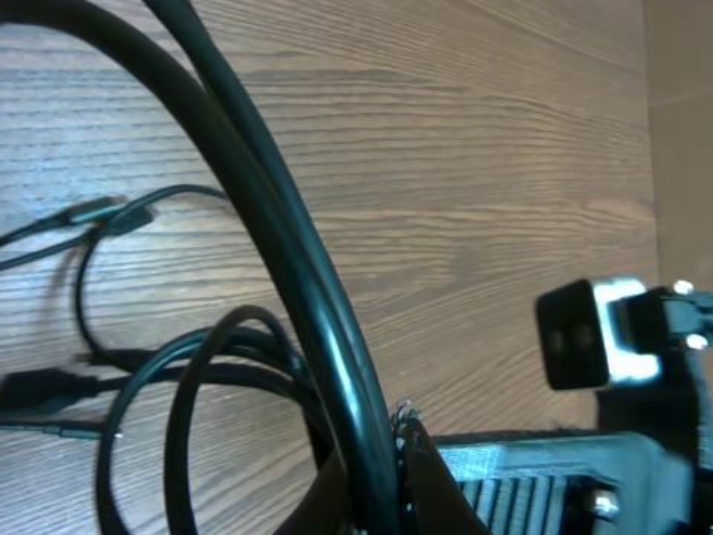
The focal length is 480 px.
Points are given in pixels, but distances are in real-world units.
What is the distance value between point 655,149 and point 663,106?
7.1cm

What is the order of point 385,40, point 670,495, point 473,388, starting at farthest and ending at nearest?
point 473,388, point 385,40, point 670,495

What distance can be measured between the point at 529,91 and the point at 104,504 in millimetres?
556

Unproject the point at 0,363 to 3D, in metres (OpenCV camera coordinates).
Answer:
(-0.177, 0.048, 0.253)

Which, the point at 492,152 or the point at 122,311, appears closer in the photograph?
the point at 122,311

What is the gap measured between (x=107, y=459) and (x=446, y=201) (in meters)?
0.336

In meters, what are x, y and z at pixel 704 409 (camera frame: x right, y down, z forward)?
(0.113, 0.046, 0.147)

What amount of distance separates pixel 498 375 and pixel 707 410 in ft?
1.204

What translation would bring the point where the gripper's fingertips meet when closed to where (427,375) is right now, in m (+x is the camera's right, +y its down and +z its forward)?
(0.058, 0.065, 0.343)

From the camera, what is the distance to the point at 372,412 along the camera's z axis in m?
0.062

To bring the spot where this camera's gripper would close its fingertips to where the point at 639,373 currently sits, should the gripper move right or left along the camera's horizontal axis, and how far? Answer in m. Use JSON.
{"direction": "right", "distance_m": 0.093}

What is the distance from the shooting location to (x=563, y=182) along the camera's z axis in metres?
0.600

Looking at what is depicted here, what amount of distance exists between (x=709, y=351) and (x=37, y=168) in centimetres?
91.9

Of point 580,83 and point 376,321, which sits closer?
point 376,321

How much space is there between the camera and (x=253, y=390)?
33.4 centimetres

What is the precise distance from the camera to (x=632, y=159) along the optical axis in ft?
2.407

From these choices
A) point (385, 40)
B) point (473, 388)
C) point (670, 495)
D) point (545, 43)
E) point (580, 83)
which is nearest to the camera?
point (670, 495)

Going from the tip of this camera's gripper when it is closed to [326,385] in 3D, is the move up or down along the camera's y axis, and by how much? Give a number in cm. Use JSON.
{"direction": "up", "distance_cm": 1.9}

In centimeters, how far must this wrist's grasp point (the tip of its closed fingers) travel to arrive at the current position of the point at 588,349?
11.2

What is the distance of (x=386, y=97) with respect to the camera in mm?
415

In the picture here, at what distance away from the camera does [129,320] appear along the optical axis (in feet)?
0.948

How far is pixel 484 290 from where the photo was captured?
0.494 metres

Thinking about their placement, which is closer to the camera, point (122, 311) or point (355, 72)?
point (122, 311)

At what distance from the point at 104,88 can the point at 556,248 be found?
501mm

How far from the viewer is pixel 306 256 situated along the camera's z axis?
2.33 inches

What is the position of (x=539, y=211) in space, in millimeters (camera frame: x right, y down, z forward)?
(220, -67, 563)

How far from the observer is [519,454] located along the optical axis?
0.128 metres
